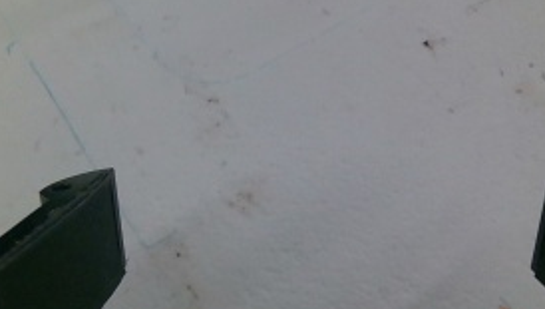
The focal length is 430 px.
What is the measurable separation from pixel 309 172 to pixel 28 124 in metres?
0.132

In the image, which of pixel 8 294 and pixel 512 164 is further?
pixel 512 164

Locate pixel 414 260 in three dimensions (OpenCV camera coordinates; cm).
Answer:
(5.4, 4.0, 16.1)

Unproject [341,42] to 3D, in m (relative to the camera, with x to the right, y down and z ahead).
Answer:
(0.036, -0.058, 0.226)

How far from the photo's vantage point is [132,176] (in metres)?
0.185

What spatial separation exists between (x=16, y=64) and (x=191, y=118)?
10.0cm

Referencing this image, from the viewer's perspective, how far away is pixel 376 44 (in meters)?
0.224

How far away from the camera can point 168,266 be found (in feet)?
0.536

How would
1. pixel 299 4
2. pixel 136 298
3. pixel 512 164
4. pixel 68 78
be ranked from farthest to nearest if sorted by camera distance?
pixel 299 4 → pixel 68 78 → pixel 512 164 → pixel 136 298

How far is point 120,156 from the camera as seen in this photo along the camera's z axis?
0.191m

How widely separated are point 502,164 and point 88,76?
19.9 centimetres

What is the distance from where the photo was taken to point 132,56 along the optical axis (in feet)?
0.737

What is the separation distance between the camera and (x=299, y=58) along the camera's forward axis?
221mm

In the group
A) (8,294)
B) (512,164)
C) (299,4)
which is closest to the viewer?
(8,294)

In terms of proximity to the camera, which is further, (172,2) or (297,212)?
(172,2)

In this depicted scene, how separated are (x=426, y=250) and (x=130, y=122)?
14.0 cm

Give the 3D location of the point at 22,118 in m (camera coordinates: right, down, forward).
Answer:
(-0.116, -0.017, 0.204)

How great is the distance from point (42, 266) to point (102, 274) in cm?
1.9

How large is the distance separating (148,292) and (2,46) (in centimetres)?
16.2

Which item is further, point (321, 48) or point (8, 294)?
point (321, 48)

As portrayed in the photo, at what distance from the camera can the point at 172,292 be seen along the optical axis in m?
0.158

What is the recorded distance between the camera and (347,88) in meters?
0.209

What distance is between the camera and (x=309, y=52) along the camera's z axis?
223 millimetres
